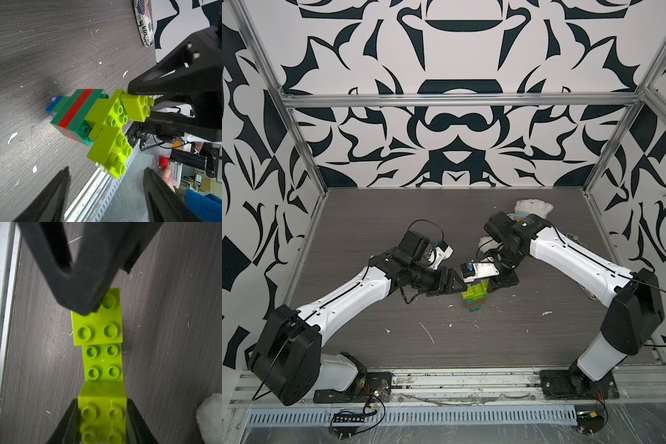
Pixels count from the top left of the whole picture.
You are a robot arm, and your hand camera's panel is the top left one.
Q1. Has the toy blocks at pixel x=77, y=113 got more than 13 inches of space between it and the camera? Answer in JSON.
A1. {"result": false}

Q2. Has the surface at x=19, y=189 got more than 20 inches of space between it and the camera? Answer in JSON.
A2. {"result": false}

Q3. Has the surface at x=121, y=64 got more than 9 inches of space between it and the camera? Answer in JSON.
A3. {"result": true}

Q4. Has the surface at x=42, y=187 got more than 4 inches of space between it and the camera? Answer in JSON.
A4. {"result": true}

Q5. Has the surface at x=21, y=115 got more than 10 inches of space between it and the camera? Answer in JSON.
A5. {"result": false}

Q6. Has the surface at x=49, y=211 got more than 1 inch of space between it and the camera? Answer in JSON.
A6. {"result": true}

